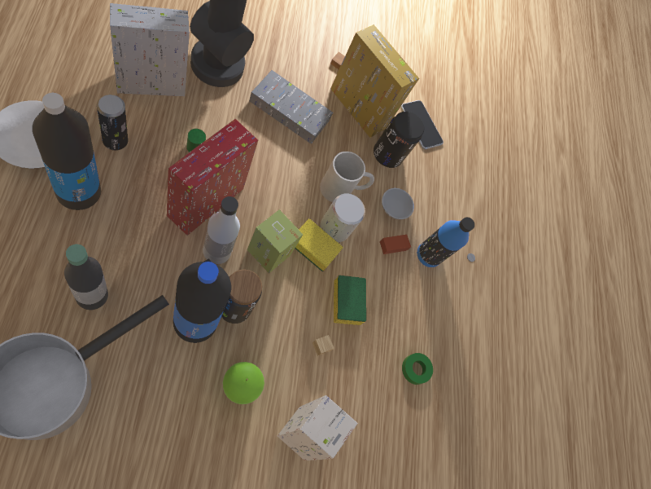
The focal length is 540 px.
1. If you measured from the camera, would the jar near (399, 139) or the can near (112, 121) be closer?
the can
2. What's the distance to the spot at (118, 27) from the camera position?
around 105.9 cm
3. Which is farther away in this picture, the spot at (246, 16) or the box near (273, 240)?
the spot at (246, 16)
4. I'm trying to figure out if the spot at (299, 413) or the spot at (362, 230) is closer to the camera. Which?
the spot at (299, 413)
